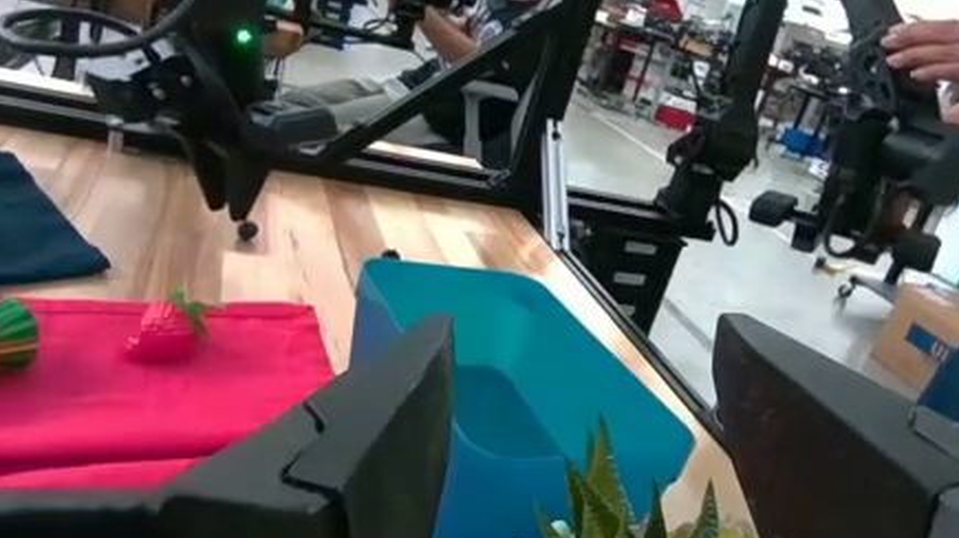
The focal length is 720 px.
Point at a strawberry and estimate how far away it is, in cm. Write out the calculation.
Location: (168, 338)
Edge pixels: (155, 360), (189, 298)
Span in pixels = √((189 − 155)² + (360 − 298)²) = 71 px
Physical span ≈ 3.7 cm
Depth = focal length × physical span / span in pixels = 720 × 3.7 / 71 = 37.5 cm
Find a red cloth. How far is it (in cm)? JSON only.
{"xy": [95, 420], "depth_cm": 32.8}
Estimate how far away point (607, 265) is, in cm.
91.0
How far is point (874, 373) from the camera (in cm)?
316.9
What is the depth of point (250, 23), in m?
0.423
